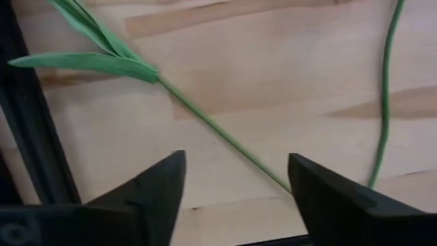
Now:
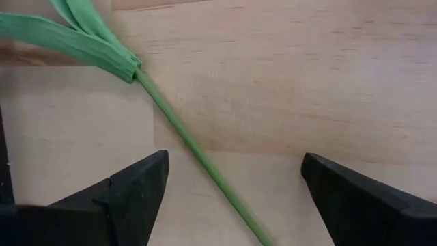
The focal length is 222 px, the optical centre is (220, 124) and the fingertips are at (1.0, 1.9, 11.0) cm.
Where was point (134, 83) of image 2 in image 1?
[156, 83]
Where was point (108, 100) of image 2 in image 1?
[134, 97]
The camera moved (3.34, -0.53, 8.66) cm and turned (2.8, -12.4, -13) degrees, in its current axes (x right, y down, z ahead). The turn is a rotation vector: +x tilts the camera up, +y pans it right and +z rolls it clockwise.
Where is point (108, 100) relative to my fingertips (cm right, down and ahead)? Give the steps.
In image 1: (134, 97)
Lens distortion: small
Corrected for the turn = (134, 97) rotated by (-2.8, 12.4, 13) degrees = (192, 97)
Shift in x = 192 − 108 = 84 px
Pixels from centre = 192 − 220 = -28 px
Depth = (focal length × move right − pixels from centre × move ahead) / shift = (222 × 3.34 − (-28) × 8.66) / 84 = (741.48 − (-242.48)) / 84 = 983.96 / 84 = 11.7 cm
Right of the camera = (x − centre x) × depth / focal length = (108 − 220) × 11.7 / 222 = -5.9 cm
Down from the camera = (y − centre y) × depth / focal length = (100 − 124) × 11.7 / 222 = -1.3 cm
Offset = (right, down, depth) − fingertips = (-5.9, -1.3, 11.7) − (1.0, 1.9, 11.0) = (-6.9, -3.2, 0.7) cm
Is that point where the fingertips would close? no
